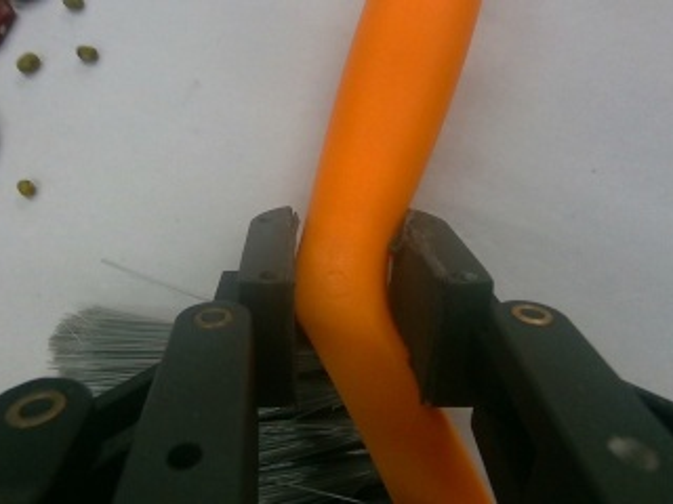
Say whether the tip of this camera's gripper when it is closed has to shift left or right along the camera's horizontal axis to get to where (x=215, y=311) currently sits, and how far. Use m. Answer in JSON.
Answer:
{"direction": "left", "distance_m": 0.021}

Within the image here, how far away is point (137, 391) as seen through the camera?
65 mm

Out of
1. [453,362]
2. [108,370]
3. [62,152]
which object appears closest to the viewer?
[453,362]

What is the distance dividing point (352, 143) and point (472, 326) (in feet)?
0.125

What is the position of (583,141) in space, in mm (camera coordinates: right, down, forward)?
(62, -28, 119)

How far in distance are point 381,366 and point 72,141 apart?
101 millimetres

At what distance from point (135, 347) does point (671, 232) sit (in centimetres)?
12.9

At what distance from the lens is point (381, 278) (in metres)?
0.086

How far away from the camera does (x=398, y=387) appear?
81 mm

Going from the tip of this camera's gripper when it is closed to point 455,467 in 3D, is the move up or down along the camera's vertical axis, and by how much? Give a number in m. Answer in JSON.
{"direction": "down", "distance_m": 0.031}

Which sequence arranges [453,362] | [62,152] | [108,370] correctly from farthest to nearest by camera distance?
1. [62,152]
2. [108,370]
3. [453,362]

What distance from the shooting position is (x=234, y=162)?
11.7 cm

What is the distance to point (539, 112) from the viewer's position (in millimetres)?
121

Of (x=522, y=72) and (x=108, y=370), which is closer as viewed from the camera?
(x=108, y=370)

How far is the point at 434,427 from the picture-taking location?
0.081 metres

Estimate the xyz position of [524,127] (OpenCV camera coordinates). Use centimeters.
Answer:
(4.8, -3.2, 12.0)

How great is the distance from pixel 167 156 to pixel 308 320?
0.212 feet

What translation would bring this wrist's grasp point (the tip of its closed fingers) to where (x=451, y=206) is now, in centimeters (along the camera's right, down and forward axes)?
(2.6, -1.8, 0.3)

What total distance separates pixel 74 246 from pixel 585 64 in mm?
141

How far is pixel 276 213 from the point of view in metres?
0.096

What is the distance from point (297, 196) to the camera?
116mm

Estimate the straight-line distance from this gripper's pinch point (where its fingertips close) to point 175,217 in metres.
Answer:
0.046

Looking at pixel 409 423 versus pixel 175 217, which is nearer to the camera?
pixel 409 423

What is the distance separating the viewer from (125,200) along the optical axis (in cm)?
11.5

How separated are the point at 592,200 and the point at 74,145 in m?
0.134

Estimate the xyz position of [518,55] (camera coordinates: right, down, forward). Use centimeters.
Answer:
(4.8, -5.2, 12.4)

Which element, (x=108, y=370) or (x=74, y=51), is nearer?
(x=108, y=370)
